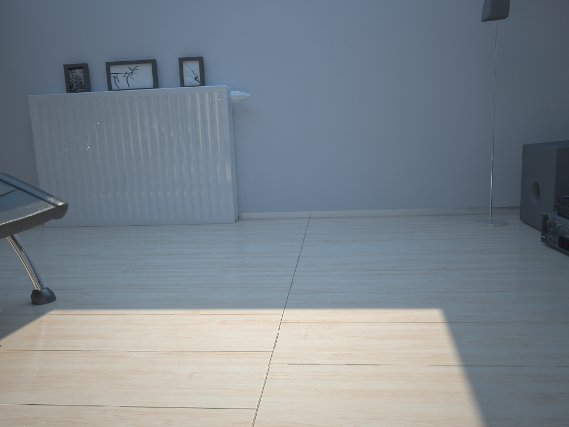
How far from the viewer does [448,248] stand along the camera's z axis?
2144 mm

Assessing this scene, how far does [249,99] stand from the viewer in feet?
9.56

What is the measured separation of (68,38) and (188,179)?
3.67 ft

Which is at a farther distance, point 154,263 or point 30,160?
point 30,160

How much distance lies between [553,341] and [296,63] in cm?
211

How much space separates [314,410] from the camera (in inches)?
37.7

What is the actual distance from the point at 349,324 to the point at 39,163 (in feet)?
7.87

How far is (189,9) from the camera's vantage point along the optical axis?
9.38 ft

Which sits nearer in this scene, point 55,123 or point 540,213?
point 540,213

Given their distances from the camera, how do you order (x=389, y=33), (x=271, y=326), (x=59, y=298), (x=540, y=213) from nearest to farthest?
(x=271, y=326) → (x=59, y=298) → (x=540, y=213) → (x=389, y=33)

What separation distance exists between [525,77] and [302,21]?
1.29 metres

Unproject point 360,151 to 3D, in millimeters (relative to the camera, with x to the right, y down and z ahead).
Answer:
(446, -365, 2900)

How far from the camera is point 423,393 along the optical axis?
100cm

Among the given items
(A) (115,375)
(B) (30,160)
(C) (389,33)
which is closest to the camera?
(A) (115,375)

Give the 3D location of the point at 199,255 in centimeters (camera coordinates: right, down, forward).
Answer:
(-38, 19, 220)

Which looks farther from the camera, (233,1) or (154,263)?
(233,1)

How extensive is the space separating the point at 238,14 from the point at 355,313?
6.76ft

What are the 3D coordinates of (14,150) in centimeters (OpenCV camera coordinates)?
(-171, -40, 312)

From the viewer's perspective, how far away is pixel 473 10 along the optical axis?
2.71 metres

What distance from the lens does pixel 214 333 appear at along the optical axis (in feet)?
4.40

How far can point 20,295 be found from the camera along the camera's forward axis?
68.5 inches

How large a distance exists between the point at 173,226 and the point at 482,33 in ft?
6.75

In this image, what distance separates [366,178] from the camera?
9.60ft
